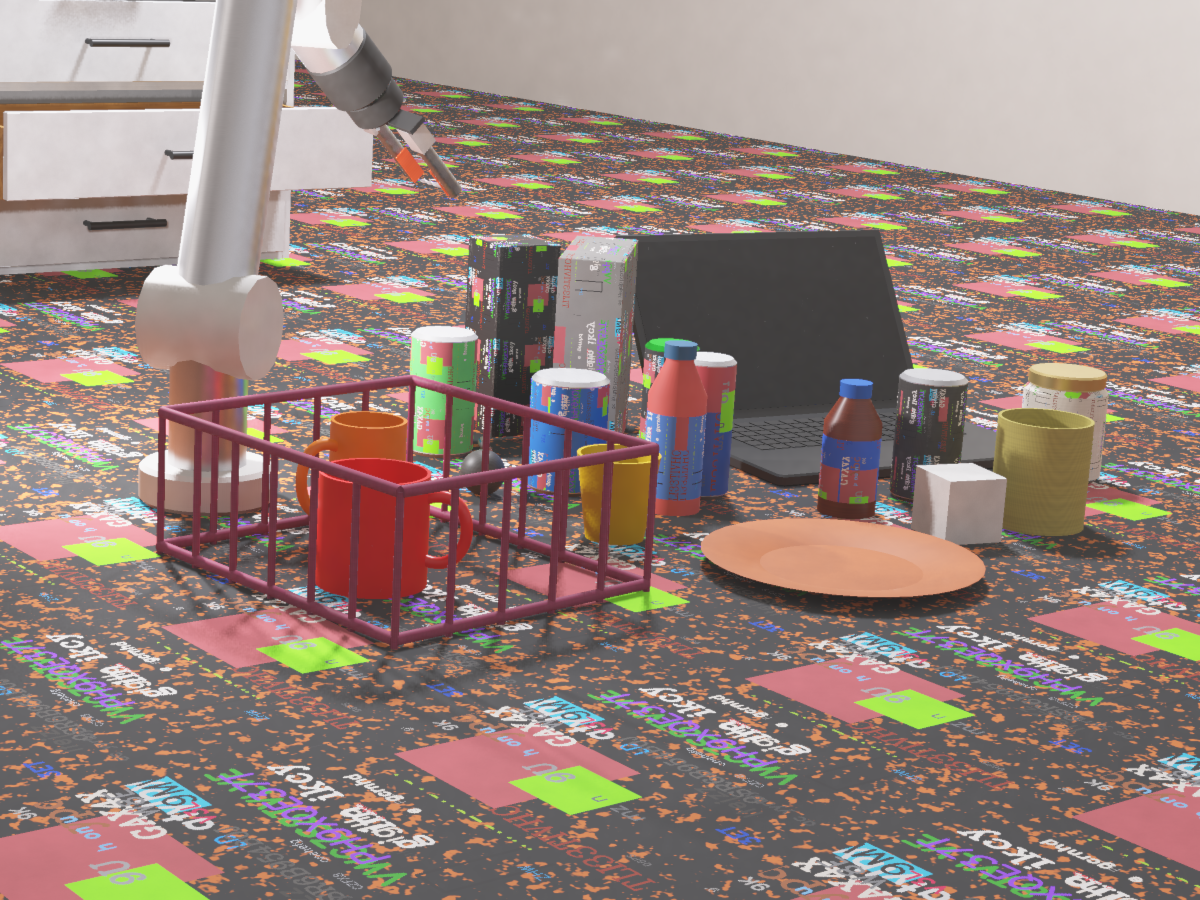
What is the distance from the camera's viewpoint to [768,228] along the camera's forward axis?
13.713ft

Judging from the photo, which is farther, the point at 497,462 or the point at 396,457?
the point at 497,462

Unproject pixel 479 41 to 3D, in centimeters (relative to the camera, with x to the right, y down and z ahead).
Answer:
(-32.3, -109.5, 648.7)

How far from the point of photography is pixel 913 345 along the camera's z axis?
3.160 m

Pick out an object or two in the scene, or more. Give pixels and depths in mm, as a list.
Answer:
- can (926, 425): 2308 mm
- laptop (785, 335): 2666 mm

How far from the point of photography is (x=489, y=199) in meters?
4.340

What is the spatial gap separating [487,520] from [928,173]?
3172 mm

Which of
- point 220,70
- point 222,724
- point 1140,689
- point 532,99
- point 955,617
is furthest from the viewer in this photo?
point 532,99

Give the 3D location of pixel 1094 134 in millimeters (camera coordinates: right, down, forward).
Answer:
(1002, -640, 4905)

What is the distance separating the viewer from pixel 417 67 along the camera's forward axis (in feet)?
22.055

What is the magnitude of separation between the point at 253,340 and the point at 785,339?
74.0 cm

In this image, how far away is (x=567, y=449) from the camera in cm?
203.3

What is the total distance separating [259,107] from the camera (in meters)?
2.132

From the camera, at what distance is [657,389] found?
2.216 meters

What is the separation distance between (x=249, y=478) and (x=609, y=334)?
1.429 feet

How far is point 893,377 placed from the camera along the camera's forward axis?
8.916 feet

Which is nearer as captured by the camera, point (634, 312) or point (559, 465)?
point (559, 465)

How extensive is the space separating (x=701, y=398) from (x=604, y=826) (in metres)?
0.786
